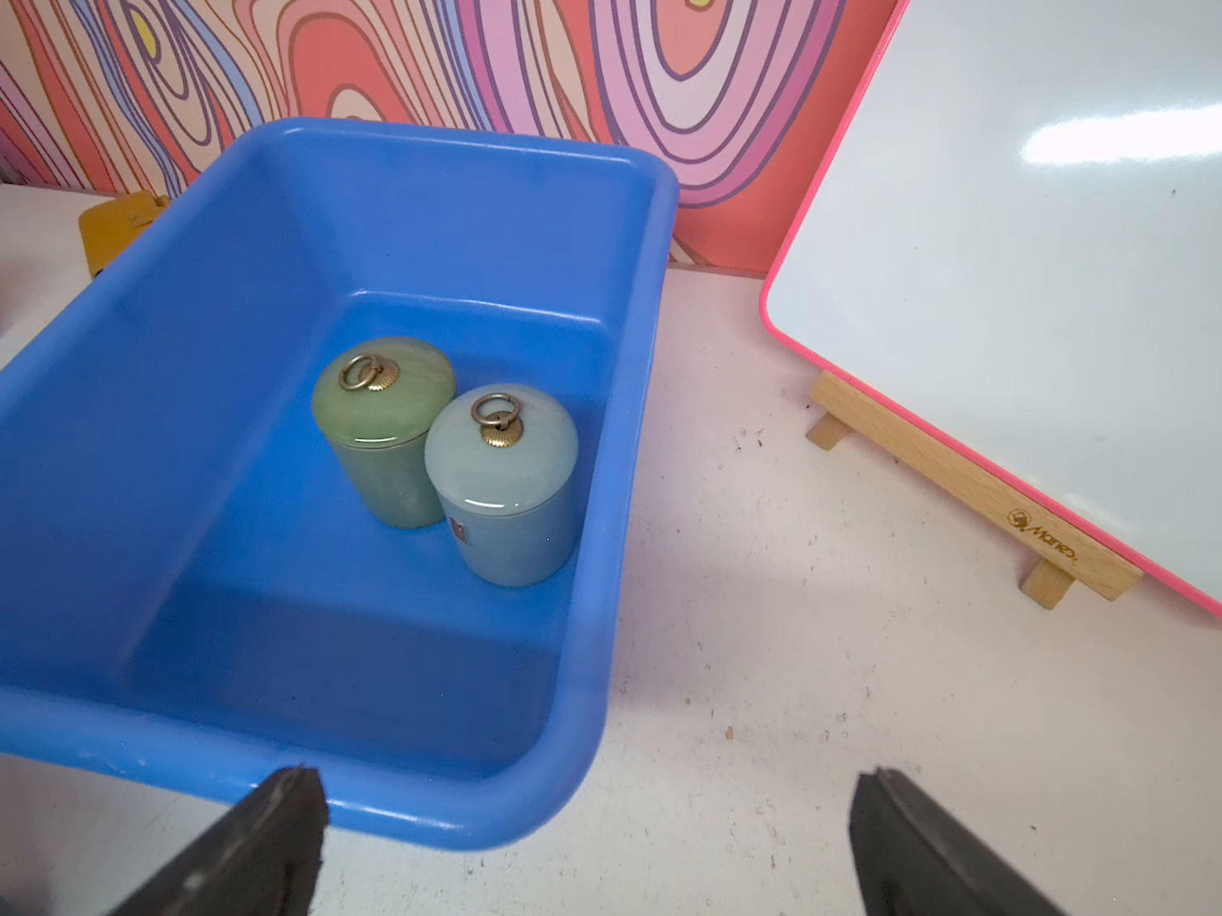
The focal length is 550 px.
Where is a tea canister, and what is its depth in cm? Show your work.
Pixel: (502, 437)
Endpoints: (501, 385), (503, 585)
Size in the image = √((503 − 501)² + (585 − 385)²) = 200 px
Actual size ≈ 11.0 cm
Distance = focal length × actual size ÷ size in the image = 550 × 11.0 ÷ 200 = 30.2 cm
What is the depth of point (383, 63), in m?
0.47
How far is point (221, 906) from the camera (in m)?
0.08
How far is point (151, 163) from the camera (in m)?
0.57
